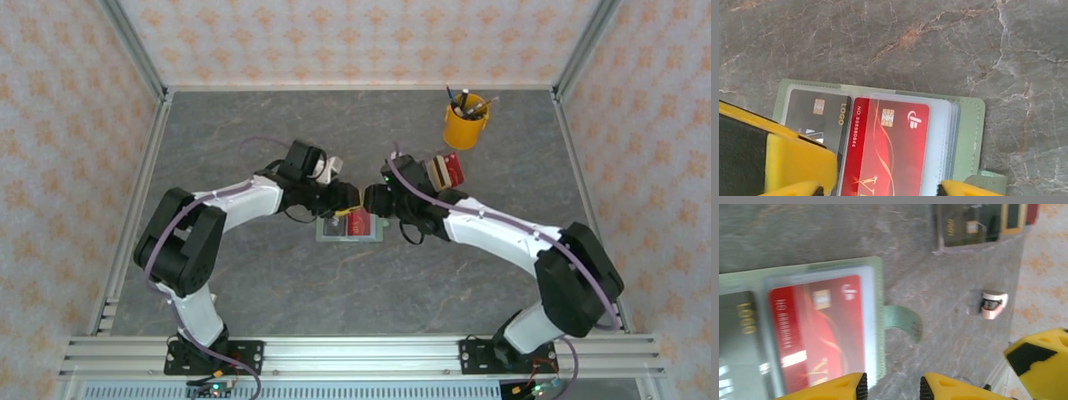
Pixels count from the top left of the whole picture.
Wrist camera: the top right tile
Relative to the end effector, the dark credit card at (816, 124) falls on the left.
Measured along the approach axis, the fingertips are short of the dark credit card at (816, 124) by twelve centimetres.
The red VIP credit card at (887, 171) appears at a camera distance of nineteen centimetres.
